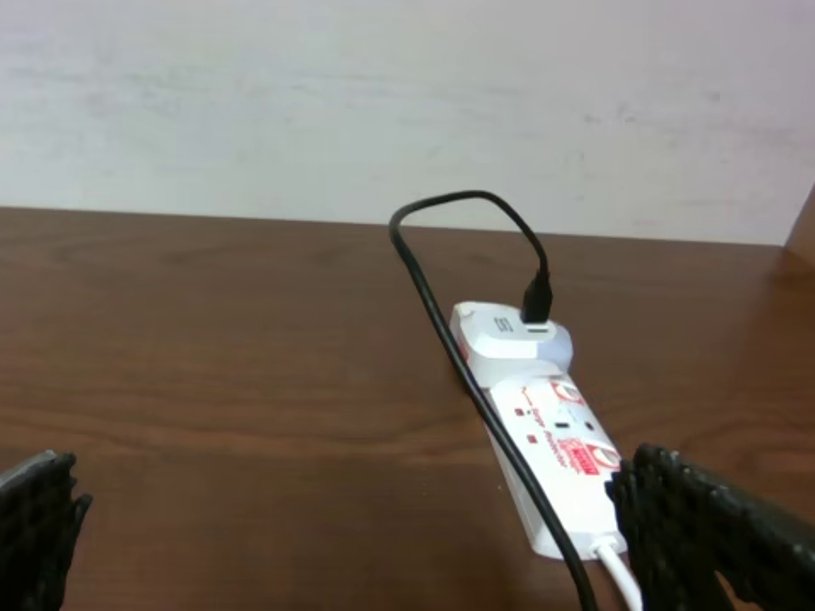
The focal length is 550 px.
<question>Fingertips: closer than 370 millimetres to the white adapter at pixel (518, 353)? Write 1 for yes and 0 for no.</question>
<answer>1</answer>
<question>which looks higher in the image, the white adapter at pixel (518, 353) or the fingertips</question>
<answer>the white adapter at pixel (518, 353)</answer>
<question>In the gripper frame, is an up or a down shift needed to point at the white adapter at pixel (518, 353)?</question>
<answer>down</answer>
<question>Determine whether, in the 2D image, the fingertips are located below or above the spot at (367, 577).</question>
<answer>above</answer>
